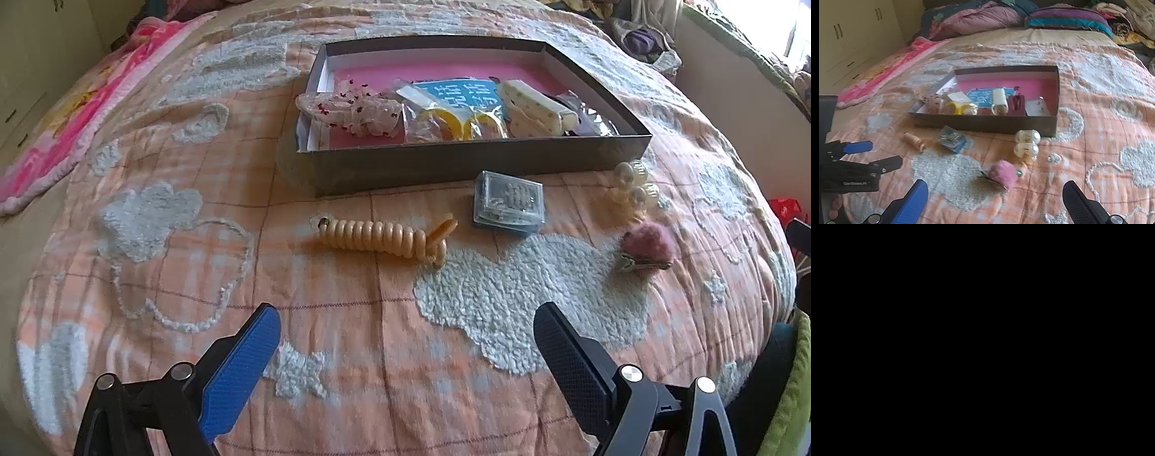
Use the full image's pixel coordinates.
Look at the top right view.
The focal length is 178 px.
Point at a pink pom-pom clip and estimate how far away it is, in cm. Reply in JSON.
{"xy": [1002, 174], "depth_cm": 21.3}
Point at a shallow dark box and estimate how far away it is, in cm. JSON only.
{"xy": [985, 121], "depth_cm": 29.4}
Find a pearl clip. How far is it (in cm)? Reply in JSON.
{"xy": [1026, 144], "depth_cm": 24.3}
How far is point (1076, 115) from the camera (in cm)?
30.2
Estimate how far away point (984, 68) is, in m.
0.47
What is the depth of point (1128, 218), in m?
0.15
